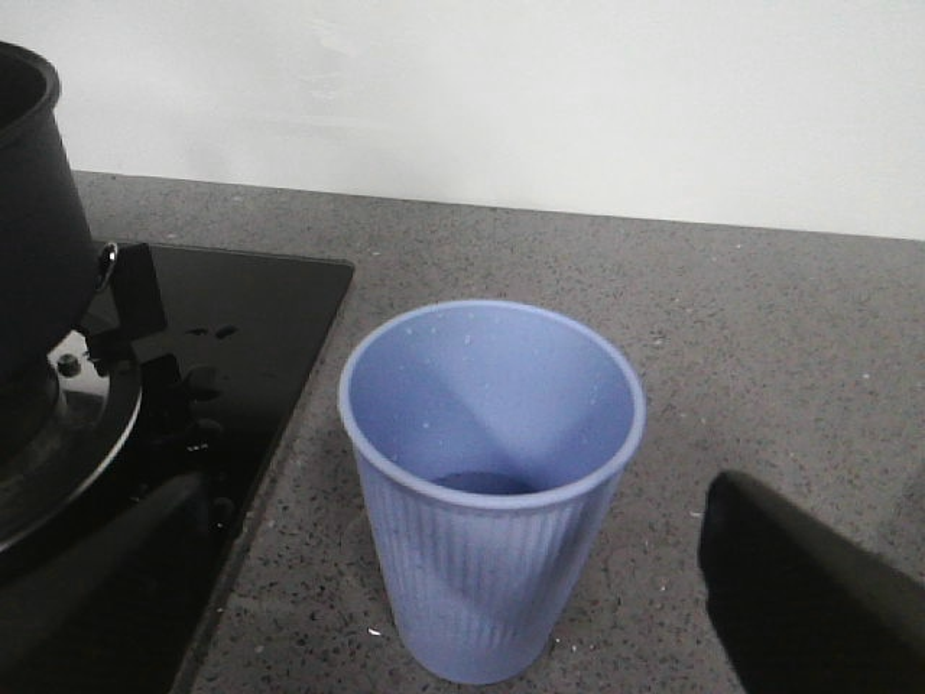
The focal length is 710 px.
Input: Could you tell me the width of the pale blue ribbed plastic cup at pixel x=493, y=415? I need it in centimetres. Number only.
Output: 7.6
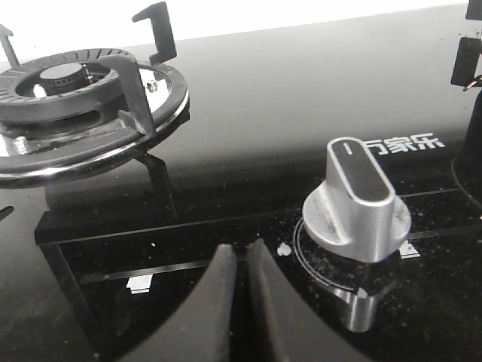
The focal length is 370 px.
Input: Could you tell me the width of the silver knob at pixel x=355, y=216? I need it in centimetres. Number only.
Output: 3.9
